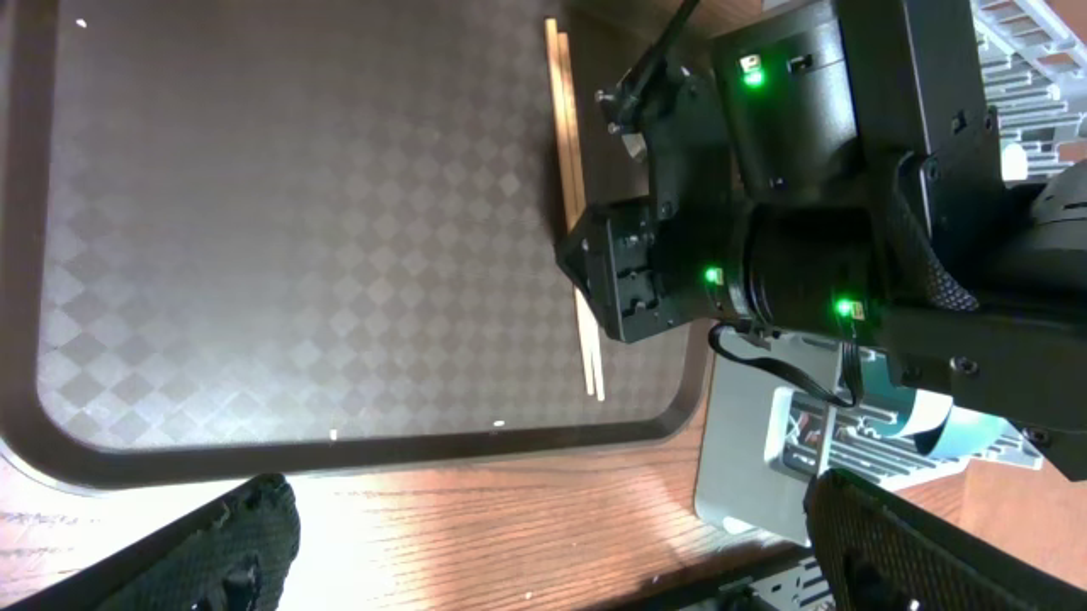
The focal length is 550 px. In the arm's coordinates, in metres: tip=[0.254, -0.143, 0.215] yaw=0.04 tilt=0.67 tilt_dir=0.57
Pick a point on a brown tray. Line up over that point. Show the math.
Brown tray: at (284, 282)
Spot straight below the gripper: (296, 321)
Error right in the picture ≈ -0.004 m
Error up in the picture ≈ 0.020 m
Picture right, in the arm's axes = (cos(yaw), sin(yaw)) = (cos(0.04), sin(0.04)) = (0.999, 0.040)
Picture up, in the arm's axes = (-sin(yaw), cos(yaw)) = (-0.040, 0.999)
Move = error right * picture right + error up * picture up = -0.004 * (0.999, 0.040) + 0.020 * (-0.040, 0.999) = (-0.005, 0.020) m
Target = tip + move = (0.254, -0.143) + (-0.005, 0.020) = (0.249, -0.123) m
Length of the move = sqrt((-0.005)^2 + 0.020^2) = 0.021 m
Lined up before moving (within 0.02 m)? 0.021 >= 0.02, so no
